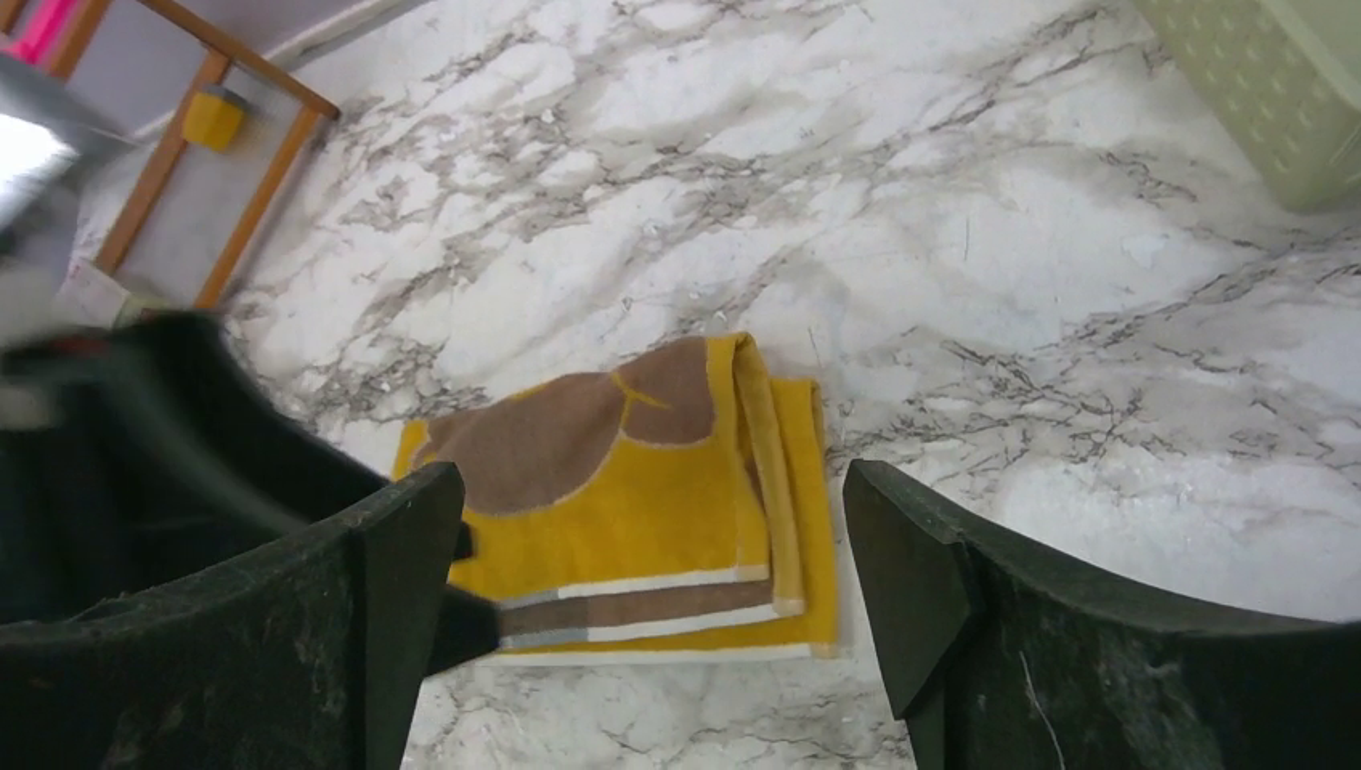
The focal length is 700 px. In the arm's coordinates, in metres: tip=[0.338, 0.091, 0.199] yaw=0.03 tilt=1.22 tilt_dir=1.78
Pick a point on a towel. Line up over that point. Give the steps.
Towel: pixel (631, 464)
Going straight down, the gripper lands at: (852, 539)
Offset right in the image ~ -0.102 m
Offset up in the image ~ 0.040 m
Image right, in the arm's axes = (cos(yaw), sin(yaw)) = (cos(0.03), sin(0.03)) = (1.000, 0.030)
Image up, in the arm's axes = (-sin(yaw), cos(yaw)) = (-0.030, 1.000)
Move = offset right * image right + offset up * image up = -0.102 * (1.000, 0.030) + 0.040 * (-0.030, 1.000) = (-0.103, 0.037) m
Target = tip + move = (0.338, 0.091) + (-0.103, 0.037) = (0.235, 0.128) m
Distance to move = sqrt((-0.103)**2 + 0.037**2) = 0.109 m
Lined up to begin with (within 0.02 m)? 0.109 >= 0.02, so no
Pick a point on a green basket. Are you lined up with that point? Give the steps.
Green basket: pixel (1263, 52)
Going straight down, the gripper lands at: (852, 539)
Offset right in the image ~ 0.162 m
Offset up in the image ~ 0.142 m
Image right, in the arm's axes = (cos(yaw), sin(yaw)) = (cos(0.03), sin(0.03)) = (1.000, 0.030)
Image up, in the arm's axes = (-sin(yaw), cos(yaw)) = (-0.030, 1.000)
Move = offset right * image right + offset up * image up = 0.162 * (1.000, 0.030) + 0.142 * (-0.030, 1.000) = (0.158, 0.147) m
Target = tip + move = (0.338, 0.091) + (0.158, 0.147) = (0.496, 0.238) m
Distance to move = sqrt(0.158**2 + 0.147**2) = 0.216 m
Lined up (within 0.02 m)? 0.216 >= 0.02, so no
